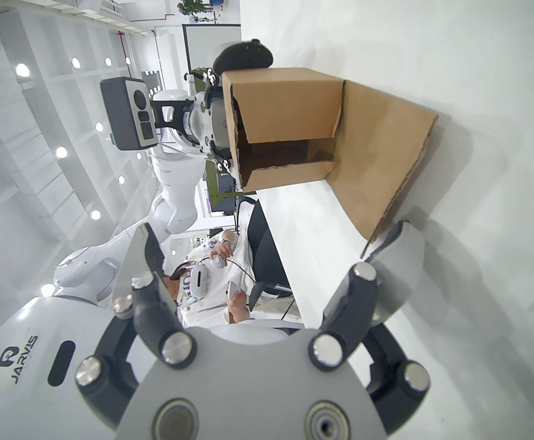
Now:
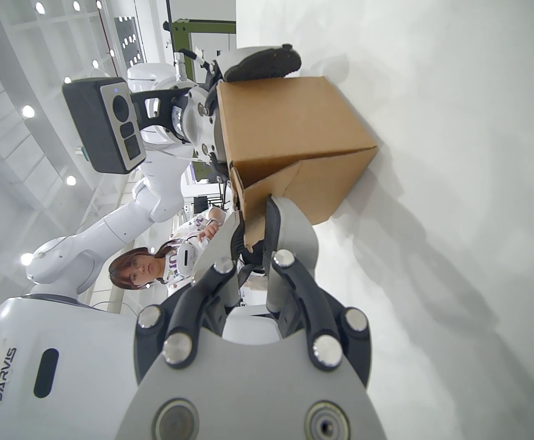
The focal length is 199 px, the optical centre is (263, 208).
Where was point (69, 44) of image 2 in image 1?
[101, 95]
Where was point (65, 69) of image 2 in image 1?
[96, 116]
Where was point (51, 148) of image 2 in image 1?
[80, 184]
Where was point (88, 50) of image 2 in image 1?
hidden
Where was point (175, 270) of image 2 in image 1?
[188, 291]
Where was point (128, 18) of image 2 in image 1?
[154, 72]
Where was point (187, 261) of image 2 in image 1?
[199, 282]
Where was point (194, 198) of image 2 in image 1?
[210, 230]
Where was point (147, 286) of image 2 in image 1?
hidden
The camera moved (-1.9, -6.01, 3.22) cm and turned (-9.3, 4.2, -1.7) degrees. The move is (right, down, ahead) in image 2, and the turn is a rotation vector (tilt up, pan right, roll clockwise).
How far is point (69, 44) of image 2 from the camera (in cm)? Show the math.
Same point in image 1: (101, 95)
Lens distortion: too large to triangulate
Depth by eye: about 386.0 cm
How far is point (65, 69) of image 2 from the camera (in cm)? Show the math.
Same point in image 1: (96, 116)
Lens distortion: too large to triangulate
Depth by eye: about 385.6 cm
